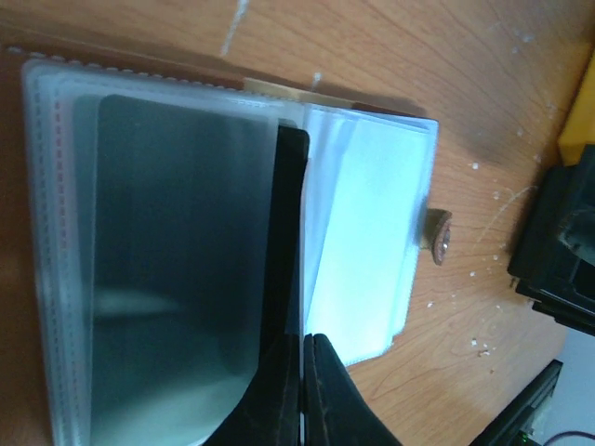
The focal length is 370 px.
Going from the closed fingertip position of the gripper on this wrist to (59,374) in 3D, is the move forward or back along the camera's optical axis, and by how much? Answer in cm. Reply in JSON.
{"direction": "back", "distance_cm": 1.8}

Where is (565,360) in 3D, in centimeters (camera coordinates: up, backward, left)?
(-26.1, -69.1, -52.1)

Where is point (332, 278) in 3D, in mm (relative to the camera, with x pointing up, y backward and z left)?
(-19, -129, -13)

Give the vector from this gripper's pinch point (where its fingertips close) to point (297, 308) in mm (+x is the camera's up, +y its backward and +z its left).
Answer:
(12, -6, 0)

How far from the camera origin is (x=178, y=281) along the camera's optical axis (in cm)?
8.8

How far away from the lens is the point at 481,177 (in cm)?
22.0

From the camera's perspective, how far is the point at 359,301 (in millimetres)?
143

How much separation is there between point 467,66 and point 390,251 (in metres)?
0.103

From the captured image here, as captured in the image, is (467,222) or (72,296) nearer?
(72,296)

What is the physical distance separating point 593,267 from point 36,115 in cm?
34.1

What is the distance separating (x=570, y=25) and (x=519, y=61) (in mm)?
93

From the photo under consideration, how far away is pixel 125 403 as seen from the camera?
0.283 ft

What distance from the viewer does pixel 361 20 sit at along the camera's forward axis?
120 mm

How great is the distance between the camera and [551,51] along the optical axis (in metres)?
0.251

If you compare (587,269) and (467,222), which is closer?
(467,222)

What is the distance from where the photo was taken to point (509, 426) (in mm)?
469

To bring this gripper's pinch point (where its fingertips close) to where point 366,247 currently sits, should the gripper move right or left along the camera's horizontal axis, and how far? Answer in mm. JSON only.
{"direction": "right", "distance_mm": 25}

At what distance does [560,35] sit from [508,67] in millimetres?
89

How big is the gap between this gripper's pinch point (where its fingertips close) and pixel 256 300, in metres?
0.020

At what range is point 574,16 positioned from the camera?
0.263 meters

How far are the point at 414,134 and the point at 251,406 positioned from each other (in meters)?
0.113

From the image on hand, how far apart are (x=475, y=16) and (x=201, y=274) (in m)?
0.174

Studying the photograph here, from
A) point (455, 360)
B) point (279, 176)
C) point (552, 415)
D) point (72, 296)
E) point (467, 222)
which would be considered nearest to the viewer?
point (72, 296)

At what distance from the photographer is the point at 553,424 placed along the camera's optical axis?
70.5 cm

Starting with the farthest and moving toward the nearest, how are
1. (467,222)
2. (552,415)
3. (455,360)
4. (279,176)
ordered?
1. (552,415)
2. (455,360)
3. (467,222)
4. (279,176)

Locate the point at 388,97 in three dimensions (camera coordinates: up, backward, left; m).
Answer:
(0.049, -0.140, -0.036)

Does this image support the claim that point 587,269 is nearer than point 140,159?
No
